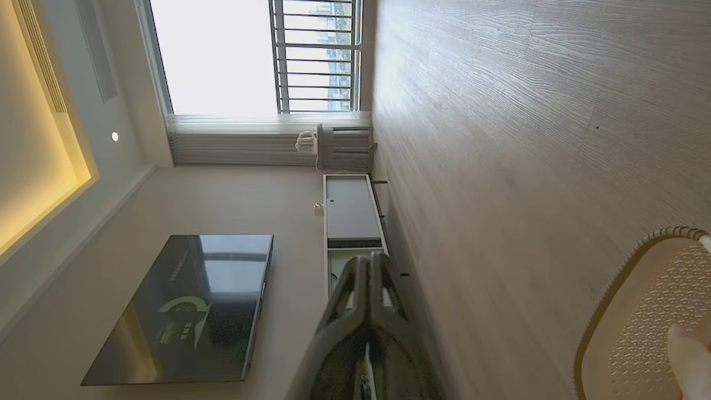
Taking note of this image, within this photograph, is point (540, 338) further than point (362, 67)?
No

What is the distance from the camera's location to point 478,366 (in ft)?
4.10

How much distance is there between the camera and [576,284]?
728 mm

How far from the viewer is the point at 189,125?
3956 millimetres

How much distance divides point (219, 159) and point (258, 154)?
45.0 cm

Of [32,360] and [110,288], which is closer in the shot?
[32,360]

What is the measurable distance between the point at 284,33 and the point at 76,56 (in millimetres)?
1831

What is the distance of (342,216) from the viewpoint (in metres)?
2.34

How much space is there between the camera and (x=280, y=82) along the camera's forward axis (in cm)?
398.9

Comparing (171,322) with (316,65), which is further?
(316,65)

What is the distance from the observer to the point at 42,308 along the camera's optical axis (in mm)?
2402

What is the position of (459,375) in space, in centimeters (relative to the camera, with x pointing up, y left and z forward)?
(-68.7, -40.6, 144.5)

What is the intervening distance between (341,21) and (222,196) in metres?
2.04

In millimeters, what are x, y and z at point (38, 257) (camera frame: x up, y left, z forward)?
(-412, 2252, 2665)

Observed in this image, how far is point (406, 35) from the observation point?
7.102 ft

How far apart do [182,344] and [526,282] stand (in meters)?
1.82

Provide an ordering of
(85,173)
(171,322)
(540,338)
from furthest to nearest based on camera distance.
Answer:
(85,173) > (171,322) > (540,338)

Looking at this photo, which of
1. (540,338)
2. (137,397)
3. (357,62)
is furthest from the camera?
(357,62)

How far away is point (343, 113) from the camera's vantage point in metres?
3.90

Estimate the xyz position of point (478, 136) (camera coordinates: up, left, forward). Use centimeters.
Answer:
(20.2, -39.5, 118.6)

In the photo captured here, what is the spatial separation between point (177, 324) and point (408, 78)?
6.297 ft

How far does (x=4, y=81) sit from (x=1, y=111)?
225 mm

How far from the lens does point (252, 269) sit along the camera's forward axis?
98.15 inches
